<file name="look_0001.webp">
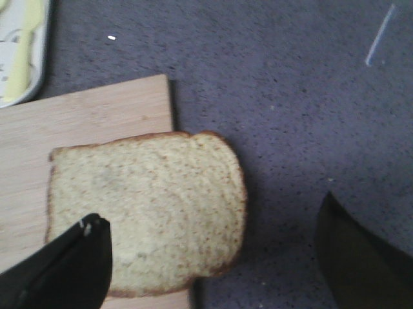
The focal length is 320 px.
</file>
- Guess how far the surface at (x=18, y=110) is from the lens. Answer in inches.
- Roughly 11.5 in.
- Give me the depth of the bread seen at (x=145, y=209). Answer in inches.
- Roughly 8.9 in.
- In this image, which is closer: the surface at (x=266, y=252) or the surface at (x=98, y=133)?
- The surface at (x=266, y=252).
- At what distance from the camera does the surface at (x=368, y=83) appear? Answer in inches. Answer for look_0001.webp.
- Roughly 11.0 in.
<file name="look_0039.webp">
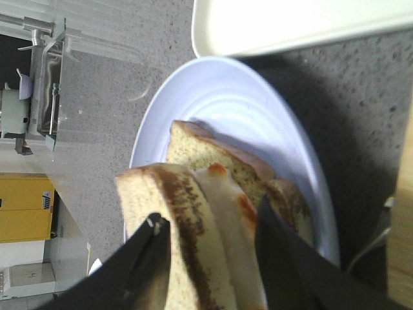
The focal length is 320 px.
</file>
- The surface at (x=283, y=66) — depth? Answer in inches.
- Roughly 7.0 in.
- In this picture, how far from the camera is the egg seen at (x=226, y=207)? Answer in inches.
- Roughly 6.1 in.
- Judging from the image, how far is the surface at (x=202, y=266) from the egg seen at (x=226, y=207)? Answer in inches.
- Roughly 1.5 in.
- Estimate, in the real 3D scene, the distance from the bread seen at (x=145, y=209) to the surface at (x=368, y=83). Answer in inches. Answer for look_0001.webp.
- Roughly 8.6 in.
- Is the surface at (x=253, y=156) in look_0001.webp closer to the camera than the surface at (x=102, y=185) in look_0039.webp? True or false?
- True.
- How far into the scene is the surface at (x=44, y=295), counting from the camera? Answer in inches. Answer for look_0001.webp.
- Roughly 3.0 in.
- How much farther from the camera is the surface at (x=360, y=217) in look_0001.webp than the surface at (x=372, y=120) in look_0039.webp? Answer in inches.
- 4.0 in.
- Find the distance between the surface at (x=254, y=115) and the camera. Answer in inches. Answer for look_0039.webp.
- Roughly 7.2 in.
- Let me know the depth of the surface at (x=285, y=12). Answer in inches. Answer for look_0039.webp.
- Roughly 6.9 in.
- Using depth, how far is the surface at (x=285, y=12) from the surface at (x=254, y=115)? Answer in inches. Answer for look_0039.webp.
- Roughly 2.3 in.
